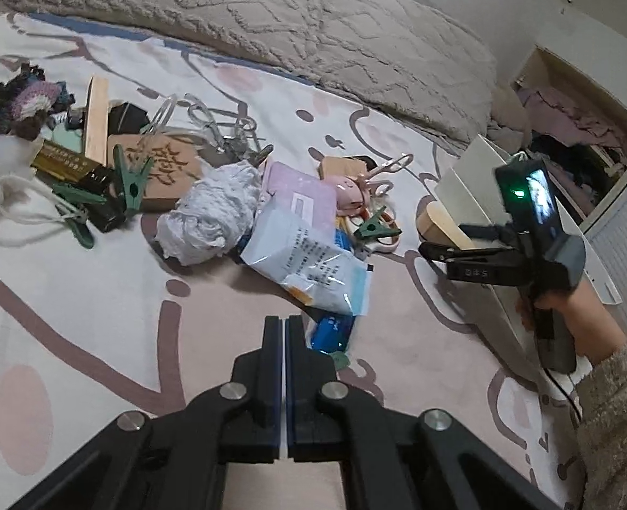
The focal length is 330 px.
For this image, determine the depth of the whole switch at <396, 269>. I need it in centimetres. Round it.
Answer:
I can't see the whole switch here.
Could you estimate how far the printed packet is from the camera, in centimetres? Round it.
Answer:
From the look of it, the printed packet is 22 centimeters from the camera.
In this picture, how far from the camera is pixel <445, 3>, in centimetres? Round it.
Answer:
Along the camera's viewing axis, pixel <445, 3> is 100 centimeters out.
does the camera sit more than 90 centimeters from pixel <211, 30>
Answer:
no
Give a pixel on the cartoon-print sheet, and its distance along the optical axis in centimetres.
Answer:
<18, 292>, 11 centimeters
